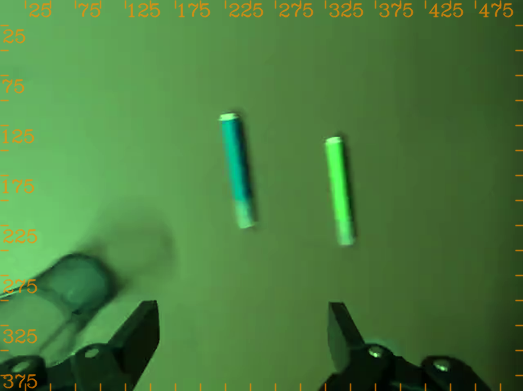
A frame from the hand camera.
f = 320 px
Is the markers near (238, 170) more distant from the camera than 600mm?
No.

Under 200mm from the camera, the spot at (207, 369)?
No.

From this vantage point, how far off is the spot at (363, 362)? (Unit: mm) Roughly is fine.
93

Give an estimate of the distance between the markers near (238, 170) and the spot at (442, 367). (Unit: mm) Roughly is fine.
302

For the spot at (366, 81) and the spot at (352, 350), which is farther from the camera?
spot at (366, 81)

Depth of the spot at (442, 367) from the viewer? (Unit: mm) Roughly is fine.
90

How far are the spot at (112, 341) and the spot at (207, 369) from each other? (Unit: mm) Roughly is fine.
374

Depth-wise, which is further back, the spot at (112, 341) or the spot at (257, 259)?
spot at (257, 259)

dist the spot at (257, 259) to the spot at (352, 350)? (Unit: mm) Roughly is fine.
302

